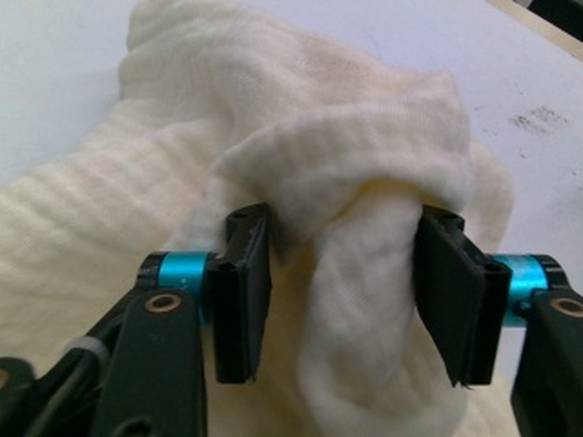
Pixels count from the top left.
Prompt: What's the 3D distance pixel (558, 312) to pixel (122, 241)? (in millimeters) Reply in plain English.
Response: distance from pixel (558, 312) to pixel (122, 241) is roughly 97 millimeters

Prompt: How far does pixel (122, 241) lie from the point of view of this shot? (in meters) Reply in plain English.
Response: In camera coordinates, pixel (122, 241) has a depth of 0.104 meters.

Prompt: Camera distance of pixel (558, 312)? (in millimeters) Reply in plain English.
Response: The camera is separated from pixel (558, 312) by 65 millimeters.

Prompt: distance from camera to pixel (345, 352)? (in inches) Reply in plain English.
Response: The z-distance from the camera to pixel (345, 352) is 3.4 inches.

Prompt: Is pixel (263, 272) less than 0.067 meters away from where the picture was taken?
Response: No

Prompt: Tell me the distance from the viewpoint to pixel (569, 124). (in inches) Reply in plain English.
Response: Relative to the camera, pixel (569, 124) sits at a depth of 10.7 inches.

